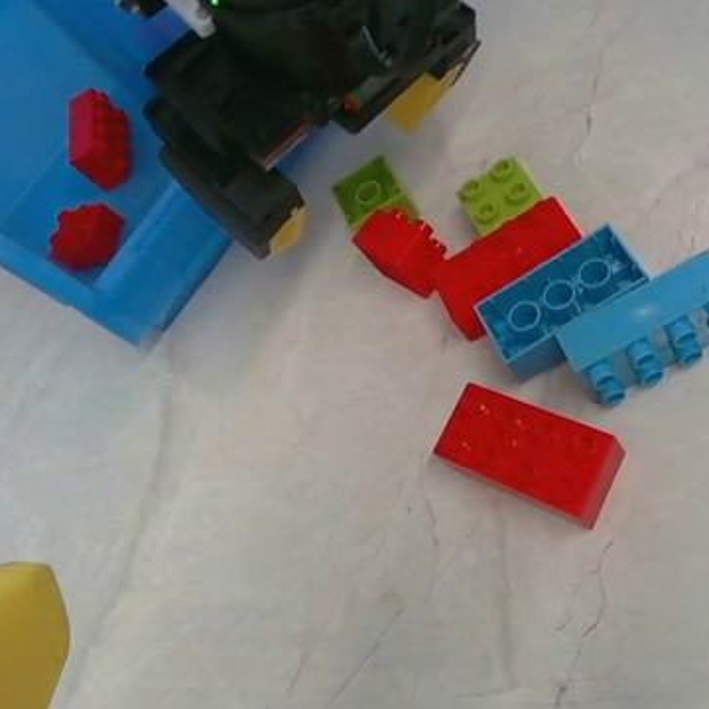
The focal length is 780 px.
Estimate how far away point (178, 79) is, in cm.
27.4
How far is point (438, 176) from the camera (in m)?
0.390
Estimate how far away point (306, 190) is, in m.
0.425
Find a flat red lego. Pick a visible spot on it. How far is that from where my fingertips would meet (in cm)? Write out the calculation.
Where the fingertips would meet: pixel (450, 604), depth ~ 9.3 cm
Flat red lego: pixel (528, 451), depth ~ 28.1 cm
Forward = object depth - fingertip depth = 28.1 - 9.3 = 18.8 cm
Right of the fingertips ~ 3.0 cm
Down from the fingertips ~ 1.6 cm
Distance = sqrt(forward**2 + right**2 + down**2) = sqrt(18.8**2 + 3.0**2 + 1.6**2) = 19.1 cm
